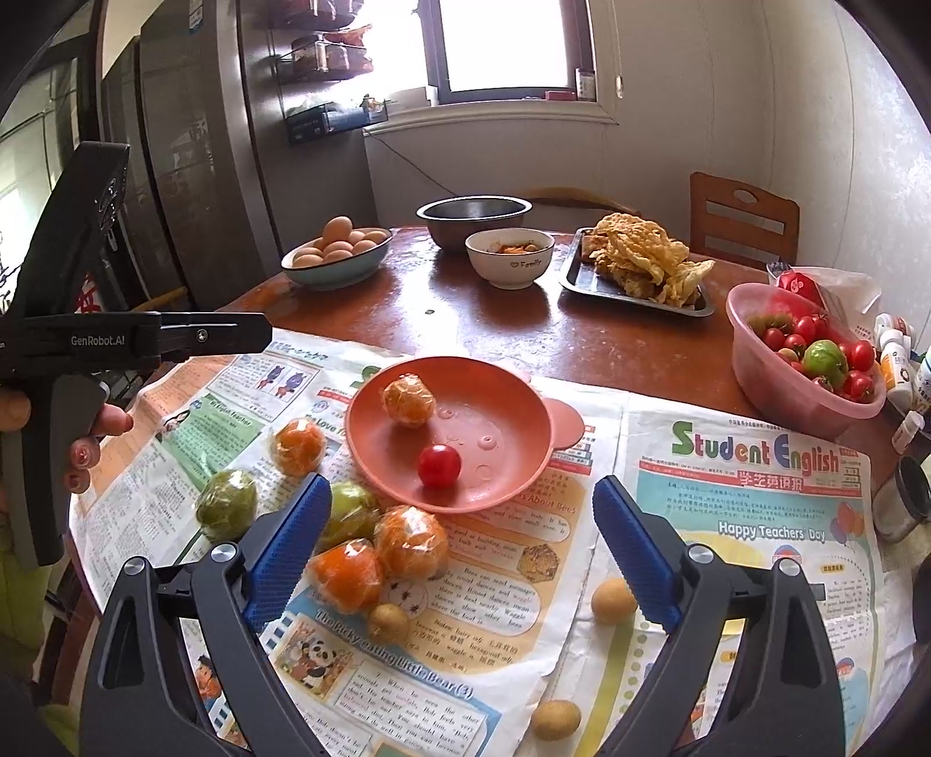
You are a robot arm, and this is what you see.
> Which side of the green fruit at (224, 508) would I tap, right or left as seen in the image, to move it closer to the red cherry tomato at (437, 463)?
Left
> In a swap of the small tan round fruit at (612, 600) and the red cherry tomato at (437, 463), is the red cherry tomato at (437, 463)'s trip across the image toward the left or right?
Right
> If I put my fingers on the right side of the green fruit at (224, 508), from the camera's view, are they between the green fruit at (224, 508) and the small tan round fruit at (612, 600)?
Yes
